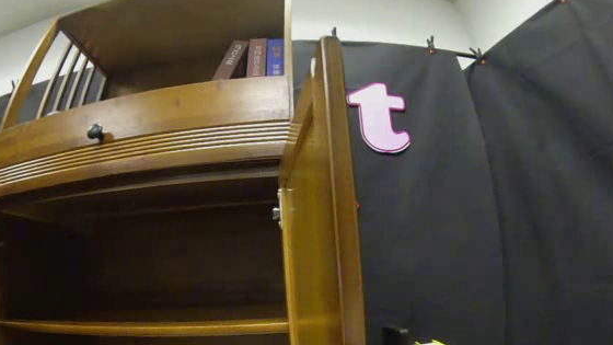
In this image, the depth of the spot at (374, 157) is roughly 116 cm.
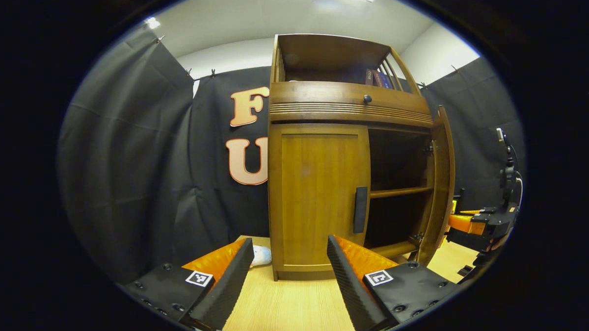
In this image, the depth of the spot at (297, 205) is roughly 38 cm.
